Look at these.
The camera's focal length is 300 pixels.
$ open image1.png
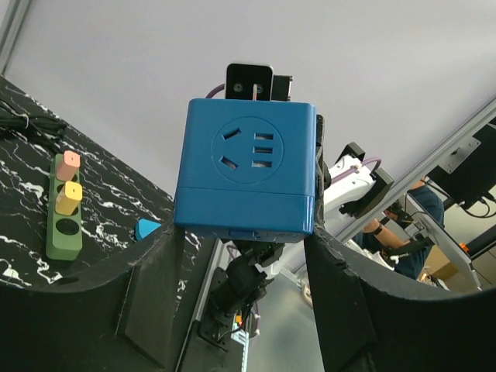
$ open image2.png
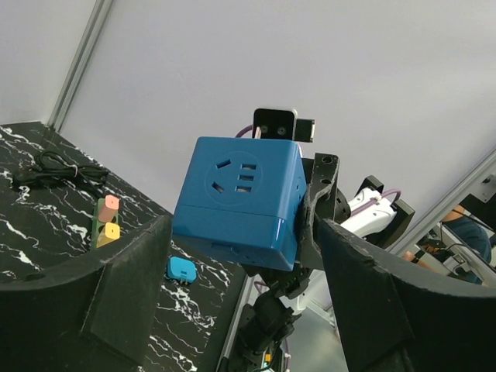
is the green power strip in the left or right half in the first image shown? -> left
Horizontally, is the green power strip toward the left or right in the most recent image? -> left
